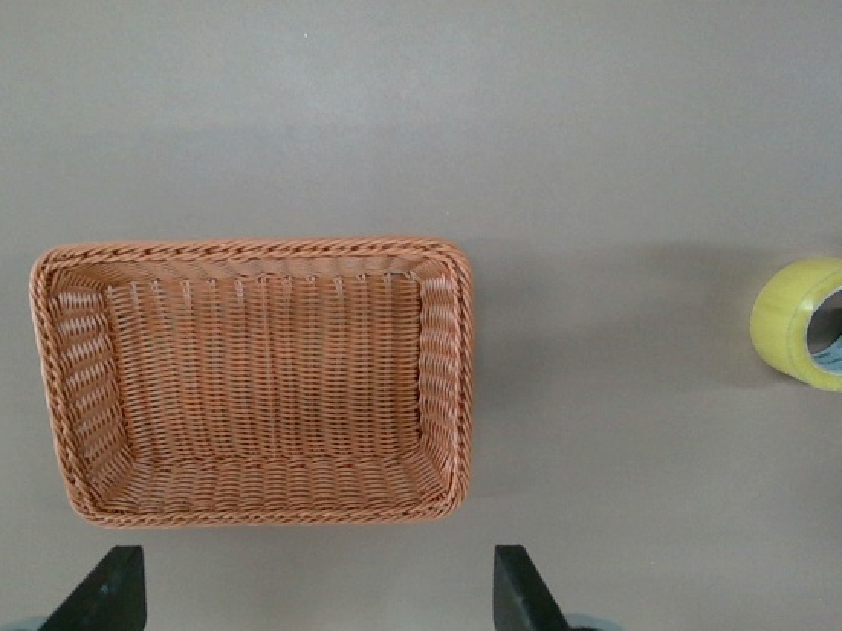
**Question:** Where would you grab the brown basket @ [283, 382], its right or left side, to pull it out toward the nearest side edge of the image?
**Answer:** left

**Question:** To move the tape off the picture by the shortest route, should it be slid right or left?
**Answer:** right

**Question:** Would the brown basket @ [283, 382] have to move leftward in the picture to reach its centre?
**Answer:** no

